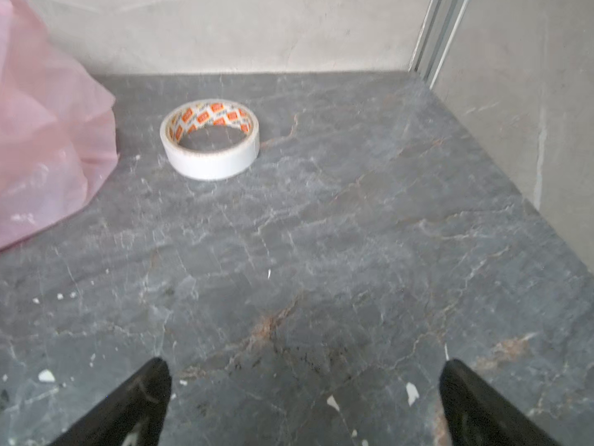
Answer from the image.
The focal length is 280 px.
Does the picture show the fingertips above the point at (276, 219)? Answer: No.
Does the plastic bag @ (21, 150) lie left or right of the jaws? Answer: Left.
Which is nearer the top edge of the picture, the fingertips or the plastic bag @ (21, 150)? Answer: The plastic bag @ (21, 150).
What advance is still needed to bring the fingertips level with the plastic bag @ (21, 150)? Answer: 11.2 cm.
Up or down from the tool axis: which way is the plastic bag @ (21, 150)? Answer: Up.
